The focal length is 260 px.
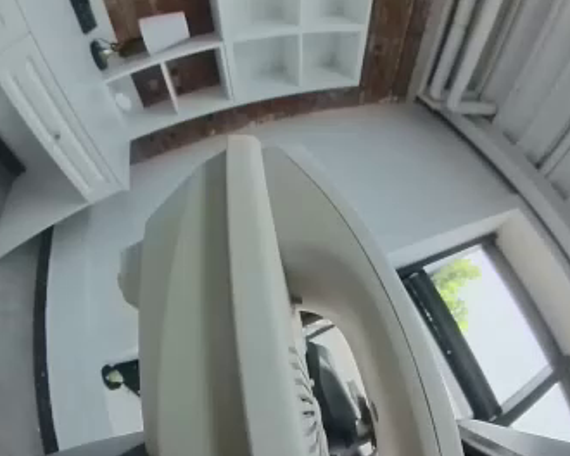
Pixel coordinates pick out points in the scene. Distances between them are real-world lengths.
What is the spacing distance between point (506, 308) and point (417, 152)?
1.099 meters

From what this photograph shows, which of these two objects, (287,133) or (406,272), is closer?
(406,272)

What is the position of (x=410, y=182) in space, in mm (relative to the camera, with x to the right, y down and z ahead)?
(678, -276, 1390)

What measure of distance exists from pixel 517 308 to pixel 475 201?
0.710 m

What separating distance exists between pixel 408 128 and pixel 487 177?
609 millimetres

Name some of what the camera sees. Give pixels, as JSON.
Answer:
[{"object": "telephone", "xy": [249, 427]}]

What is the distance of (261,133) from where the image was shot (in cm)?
167.7

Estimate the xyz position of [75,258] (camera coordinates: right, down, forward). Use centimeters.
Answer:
(-110.6, 9.8, 120.8)

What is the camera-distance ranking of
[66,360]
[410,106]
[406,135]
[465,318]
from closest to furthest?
[66,360], [465,318], [406,135], [410,106]

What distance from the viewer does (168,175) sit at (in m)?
1.509

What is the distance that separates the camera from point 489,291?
1280 mm

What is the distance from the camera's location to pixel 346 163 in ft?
4.864

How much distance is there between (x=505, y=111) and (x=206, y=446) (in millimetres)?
2235

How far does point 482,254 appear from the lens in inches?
56.16

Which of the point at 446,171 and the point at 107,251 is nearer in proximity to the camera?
the point at 107,251

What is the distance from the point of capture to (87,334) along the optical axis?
3.166 feet

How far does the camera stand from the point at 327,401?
13.4cm

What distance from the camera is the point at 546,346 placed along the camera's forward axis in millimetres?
1020
